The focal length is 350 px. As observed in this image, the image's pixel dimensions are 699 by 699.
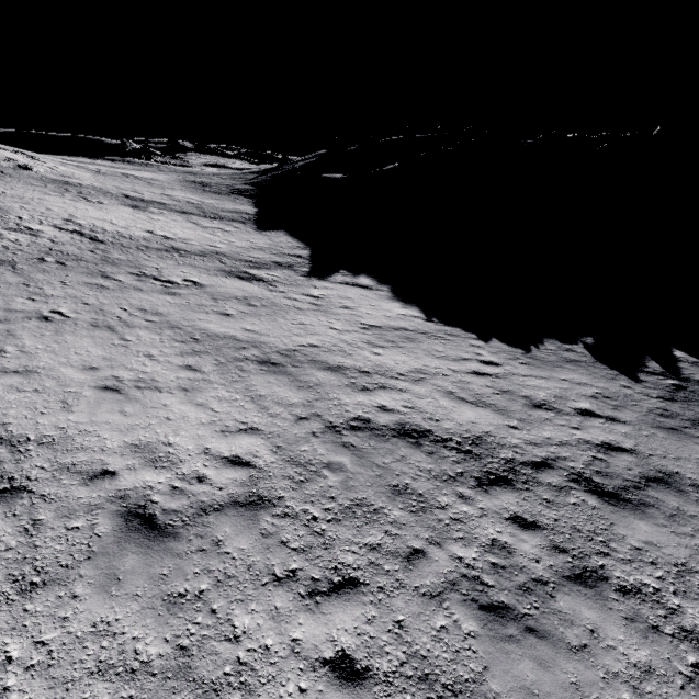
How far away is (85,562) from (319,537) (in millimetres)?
3521

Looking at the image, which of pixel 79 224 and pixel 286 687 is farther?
pixel 79 224

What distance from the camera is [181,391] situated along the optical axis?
30.3ft

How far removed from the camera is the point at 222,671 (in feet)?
14.2

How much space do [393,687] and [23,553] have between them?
18.1ft

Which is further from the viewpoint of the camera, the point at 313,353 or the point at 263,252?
the point at 263,252

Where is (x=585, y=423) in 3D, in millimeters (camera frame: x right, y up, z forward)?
(6622, -2068, 9846)

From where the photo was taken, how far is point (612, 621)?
5315mm

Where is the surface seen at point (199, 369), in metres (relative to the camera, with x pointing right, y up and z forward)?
(-4.41, -0.58, 10.31)

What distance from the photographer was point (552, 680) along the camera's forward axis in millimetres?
4624

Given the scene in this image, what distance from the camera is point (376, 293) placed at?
19004 mm

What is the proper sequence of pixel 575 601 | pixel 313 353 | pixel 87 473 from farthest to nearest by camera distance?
pixel 313 353
pixel 87 473
pixel 575 601

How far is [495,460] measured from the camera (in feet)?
27.2

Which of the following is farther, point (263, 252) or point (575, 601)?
point (263, 252)

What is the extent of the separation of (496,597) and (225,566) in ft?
14.0

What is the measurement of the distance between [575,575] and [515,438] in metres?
3.55

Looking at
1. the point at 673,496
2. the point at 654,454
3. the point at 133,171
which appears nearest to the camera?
the point at 673,496

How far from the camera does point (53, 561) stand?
5121mm

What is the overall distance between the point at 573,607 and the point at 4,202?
35.0m

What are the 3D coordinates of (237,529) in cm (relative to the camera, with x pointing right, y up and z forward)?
(-192, -309, 602)

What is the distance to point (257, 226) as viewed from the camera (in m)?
33.1

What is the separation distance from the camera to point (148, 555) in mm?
5404

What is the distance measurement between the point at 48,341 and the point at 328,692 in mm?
11208
